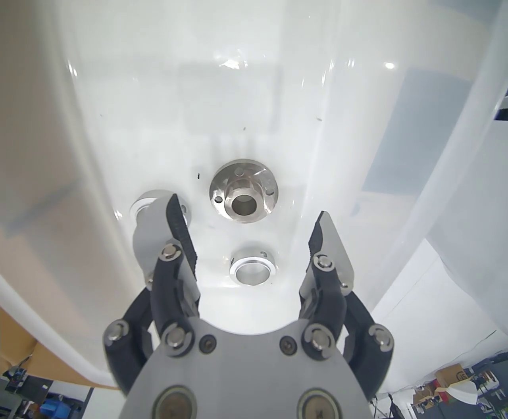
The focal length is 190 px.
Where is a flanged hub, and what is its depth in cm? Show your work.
Pixel: (243, 196)
Edges: (212, 179), (276, 202)
Size in pixels = sqrt((276 - 212)**2 + (202 - 179)**2) = 68 px
Actual size ~ 5.4 cm
Depth = focal length * actual size / size in pixels = 190 * 5.4 / 68 = 15.1 cm
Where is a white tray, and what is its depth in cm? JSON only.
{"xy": [120, 98], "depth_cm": 12.4}
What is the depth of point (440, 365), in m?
2.341
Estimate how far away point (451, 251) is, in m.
0.185
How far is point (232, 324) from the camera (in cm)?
28.6
